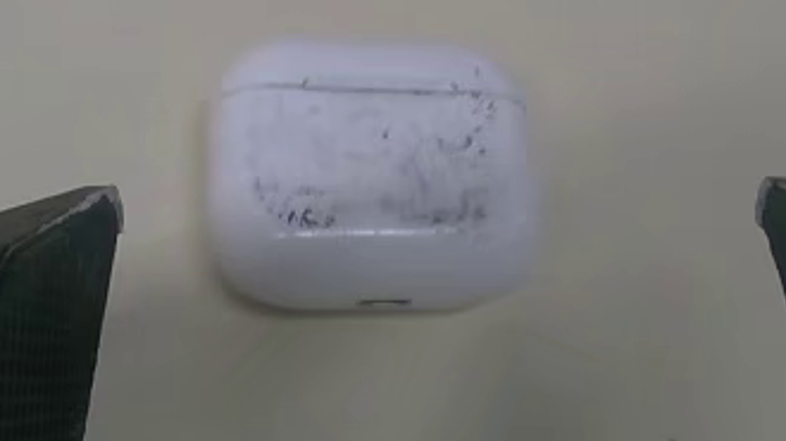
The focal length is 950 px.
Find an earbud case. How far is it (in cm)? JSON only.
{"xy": [375, 177], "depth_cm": 13.6}
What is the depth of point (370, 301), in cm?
14.0
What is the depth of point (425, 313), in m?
0.150
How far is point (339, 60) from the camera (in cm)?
14.6
